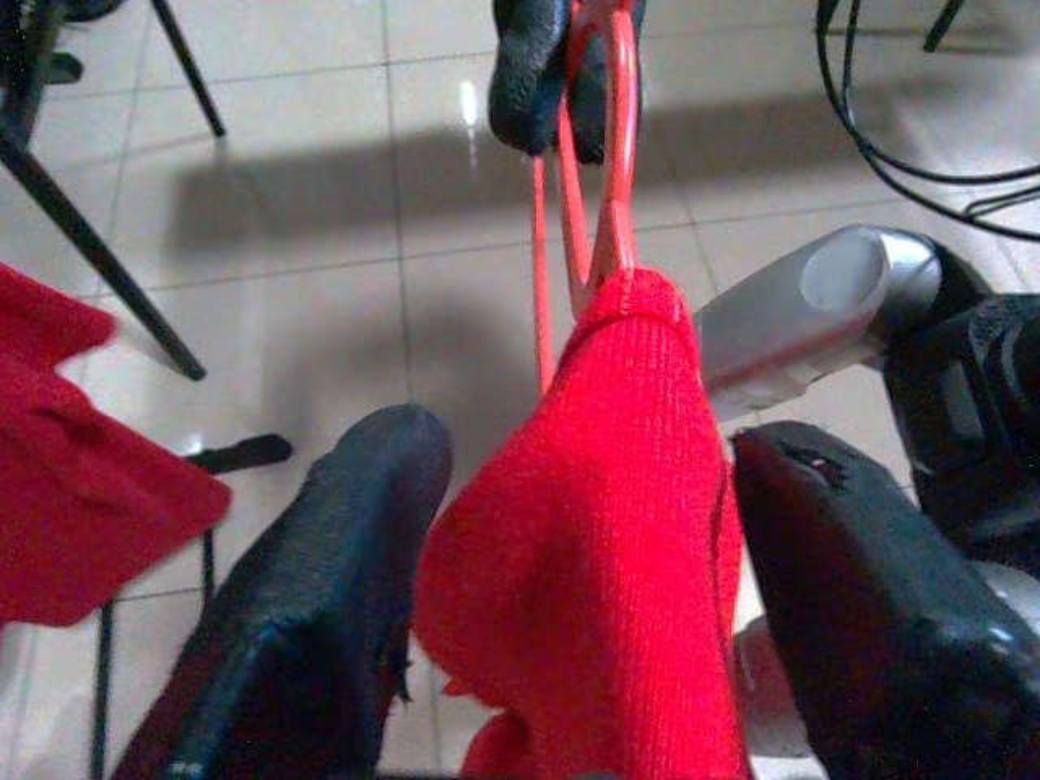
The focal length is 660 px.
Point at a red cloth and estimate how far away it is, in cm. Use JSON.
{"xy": [576, 585], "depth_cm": 7.7}
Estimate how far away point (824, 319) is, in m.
0.407
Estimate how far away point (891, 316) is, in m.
0.384
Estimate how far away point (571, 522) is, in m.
0.081
